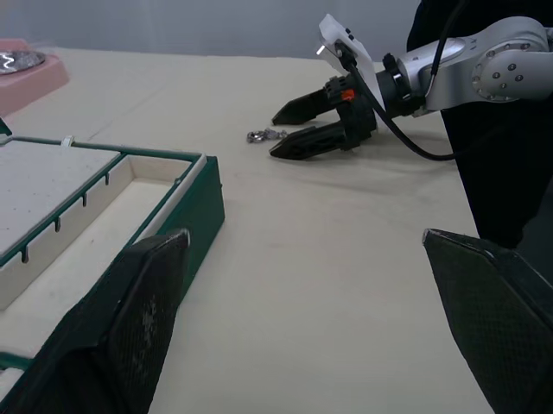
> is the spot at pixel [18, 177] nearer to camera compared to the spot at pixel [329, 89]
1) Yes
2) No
1
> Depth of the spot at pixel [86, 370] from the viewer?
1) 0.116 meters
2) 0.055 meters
2
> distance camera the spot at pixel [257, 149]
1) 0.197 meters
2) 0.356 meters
2
